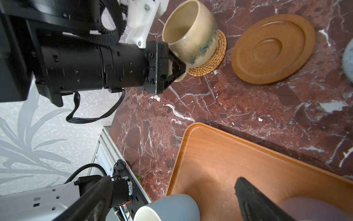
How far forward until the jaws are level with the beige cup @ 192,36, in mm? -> 174
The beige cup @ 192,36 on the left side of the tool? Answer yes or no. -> No.
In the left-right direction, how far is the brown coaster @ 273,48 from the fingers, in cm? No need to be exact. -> 17 to the right
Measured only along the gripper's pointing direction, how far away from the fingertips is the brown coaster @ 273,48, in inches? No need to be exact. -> 6
